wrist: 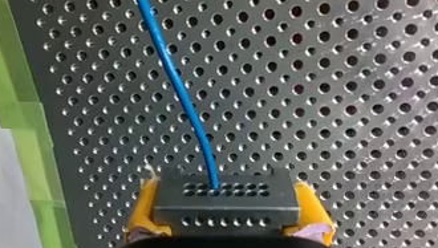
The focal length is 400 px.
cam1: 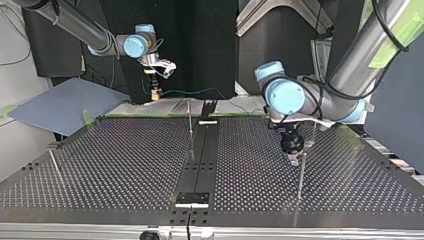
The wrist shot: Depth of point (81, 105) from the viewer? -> Around 363 millimetres
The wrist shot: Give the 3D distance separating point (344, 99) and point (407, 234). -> Around 143 millimetres
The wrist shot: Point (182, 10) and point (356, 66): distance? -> Around 141 millimetres
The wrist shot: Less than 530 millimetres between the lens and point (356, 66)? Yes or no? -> Yes
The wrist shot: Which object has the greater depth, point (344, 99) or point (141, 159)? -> Point (141, 159)
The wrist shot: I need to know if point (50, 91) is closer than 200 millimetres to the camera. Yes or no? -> No
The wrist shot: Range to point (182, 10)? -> Around 315 millimetres
